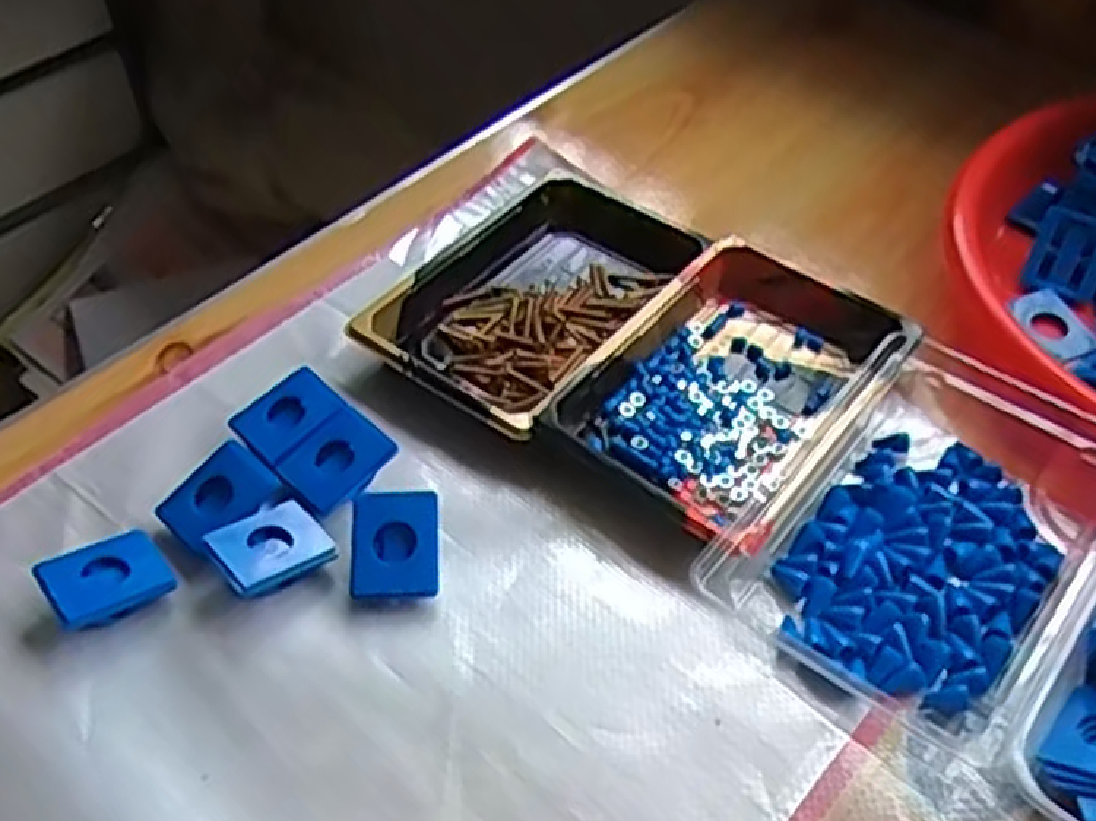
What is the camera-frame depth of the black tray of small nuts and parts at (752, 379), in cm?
47.3
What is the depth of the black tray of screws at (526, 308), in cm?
51.8
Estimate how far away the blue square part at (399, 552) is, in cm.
41.7
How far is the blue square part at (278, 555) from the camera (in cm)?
41.6
